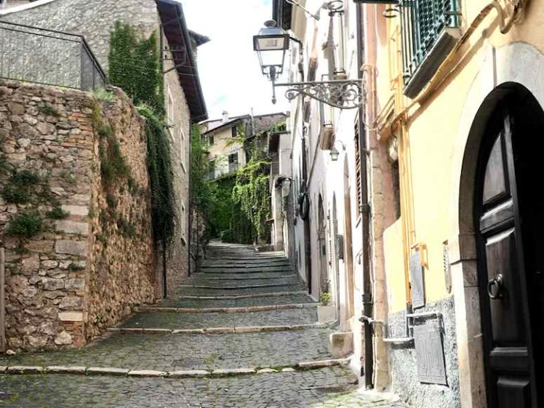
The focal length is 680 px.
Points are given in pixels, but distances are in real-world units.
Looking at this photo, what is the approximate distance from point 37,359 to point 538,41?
7979 millimetres

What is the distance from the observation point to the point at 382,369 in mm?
6824

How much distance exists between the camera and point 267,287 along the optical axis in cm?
1853

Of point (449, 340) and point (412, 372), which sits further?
point (412, 372)

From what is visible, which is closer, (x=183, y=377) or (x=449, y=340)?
(x=449, y=340)

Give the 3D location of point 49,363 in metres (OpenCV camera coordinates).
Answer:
(-2.93, 2.10, 8.90)

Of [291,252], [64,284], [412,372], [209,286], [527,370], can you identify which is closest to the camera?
[527,370]

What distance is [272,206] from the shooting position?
108 ft

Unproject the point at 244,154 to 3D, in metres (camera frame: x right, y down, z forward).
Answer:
(-1.73, -3.13, 42.71)

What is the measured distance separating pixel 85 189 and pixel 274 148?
21038mm

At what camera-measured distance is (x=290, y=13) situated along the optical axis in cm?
1735

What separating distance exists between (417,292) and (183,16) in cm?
1353

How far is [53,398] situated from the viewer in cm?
707

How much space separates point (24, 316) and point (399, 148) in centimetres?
641

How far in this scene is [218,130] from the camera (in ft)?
158

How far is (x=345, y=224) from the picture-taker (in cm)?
935

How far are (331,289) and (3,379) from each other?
5892mm

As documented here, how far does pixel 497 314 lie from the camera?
409cm

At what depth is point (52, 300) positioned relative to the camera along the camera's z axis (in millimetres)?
10005

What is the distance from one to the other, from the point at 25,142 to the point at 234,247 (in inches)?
886

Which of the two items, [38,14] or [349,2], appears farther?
[38,14]

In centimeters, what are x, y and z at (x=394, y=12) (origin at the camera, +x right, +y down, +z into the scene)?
(112, -175, 616)

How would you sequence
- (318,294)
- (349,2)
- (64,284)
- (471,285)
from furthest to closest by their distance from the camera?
(318,294) → (64,284) → (349,2) → (471,285)
